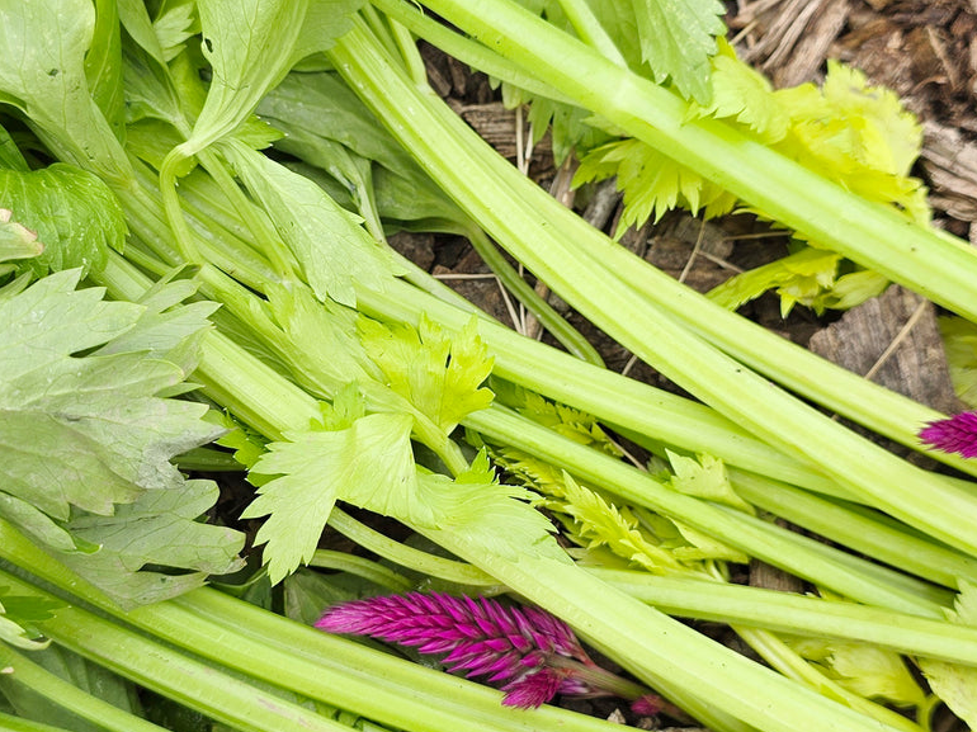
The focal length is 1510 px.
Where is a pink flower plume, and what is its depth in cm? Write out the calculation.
Pixel: (491, 647)
Opposite edges: (334, 607), (681, 713)
Span in the image = √((681 − 334)² + (713 − 607)²) = 363 px
Physical span ≈ 7.8 cm
Depth = focal length × physical span / span in the image = 1510 × 7.8 / 363 = 32.4 cm
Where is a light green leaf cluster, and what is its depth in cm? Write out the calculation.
Pixel: (792, 127)
Opposite edges: (579, 166), (920, 133)
Span in the image = √((920 − 579)² + (166 − 133)²) = 343 px
Physical span ≈ 7.5 cm
Depth = focal length × physical span / span in the image = 1510 × 7.5 / 343 = 33.0 cm
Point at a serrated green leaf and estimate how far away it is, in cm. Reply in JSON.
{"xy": [0, 397], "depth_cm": 26.3}
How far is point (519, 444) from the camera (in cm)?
33.0
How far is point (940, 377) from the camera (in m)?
0.347
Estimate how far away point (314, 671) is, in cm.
31.7
